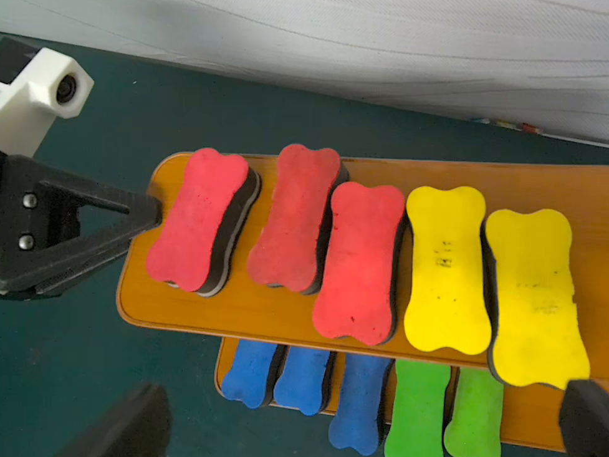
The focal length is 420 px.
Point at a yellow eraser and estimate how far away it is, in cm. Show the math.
Pixel: (447, 320)
Edges: (412, 270), (483, 270)
Span in the image = 483 - 412 = 71 px
Actual span ≈ 3.0 cm
Distance from the camera = focal length × actual span / span in the image = 420 × 3.0 / 71 = 17.7 cm
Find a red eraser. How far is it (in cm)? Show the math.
Pixel: (351, 310)
Edges: (326, 259), (394, 267)
Span in the image = √((394 - 326)² + (267 - 259)²) = 68 px
Actual span ≈ 3.2 cm
Distance from the camera = focal length × actual span / span in the image = 420 × 3.2 / 68 = 19.8 cm
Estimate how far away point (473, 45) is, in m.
0.348
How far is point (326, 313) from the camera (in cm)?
19.1
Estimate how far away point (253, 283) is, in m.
0.224
